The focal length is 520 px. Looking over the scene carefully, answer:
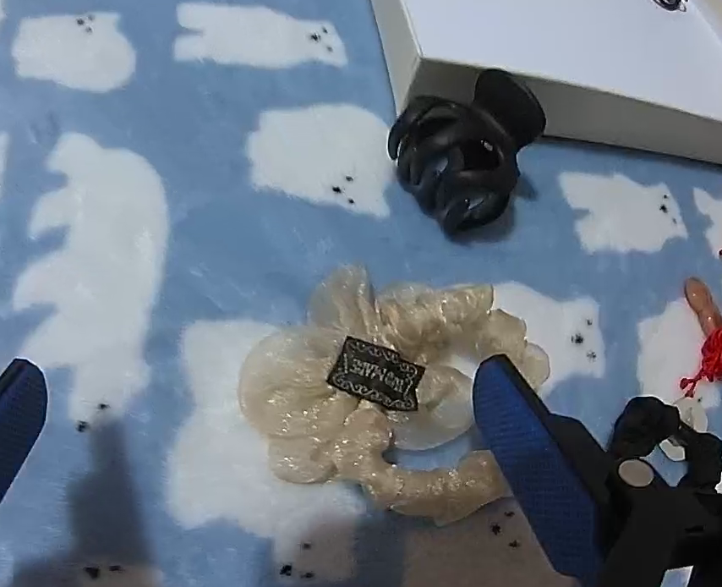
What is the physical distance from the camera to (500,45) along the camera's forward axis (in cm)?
24.0

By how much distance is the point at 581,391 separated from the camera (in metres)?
0.17

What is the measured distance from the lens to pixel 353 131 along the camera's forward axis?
0.19 m

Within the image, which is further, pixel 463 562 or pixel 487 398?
pixel 463 562

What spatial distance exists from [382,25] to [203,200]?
12.0 cm

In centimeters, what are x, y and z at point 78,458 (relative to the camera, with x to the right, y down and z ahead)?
(-7.6, 4.9, 12.5)

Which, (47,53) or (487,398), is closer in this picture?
(487,398)

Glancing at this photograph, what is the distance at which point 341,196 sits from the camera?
181mm

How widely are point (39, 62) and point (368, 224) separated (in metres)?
0.15

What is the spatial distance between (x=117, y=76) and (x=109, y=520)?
0.16 meters

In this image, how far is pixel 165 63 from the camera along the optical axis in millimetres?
186

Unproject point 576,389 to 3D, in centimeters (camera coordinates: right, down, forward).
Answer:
(7.7, 3.5, 17.2)

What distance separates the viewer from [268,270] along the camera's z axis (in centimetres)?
16.2

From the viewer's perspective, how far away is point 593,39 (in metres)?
0.27

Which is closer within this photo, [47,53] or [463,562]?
[463,562]

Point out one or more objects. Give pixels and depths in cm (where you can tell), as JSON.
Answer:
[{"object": "black cord knot", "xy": [675, 430]}, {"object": "red tassel", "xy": [706, 309]}, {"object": "white tray", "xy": [461, 77], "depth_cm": 17.9}, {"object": "cream scrunchie", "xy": [385, 398], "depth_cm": 13.9}]

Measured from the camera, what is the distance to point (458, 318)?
0.474ft

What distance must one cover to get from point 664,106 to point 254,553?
23.7cm
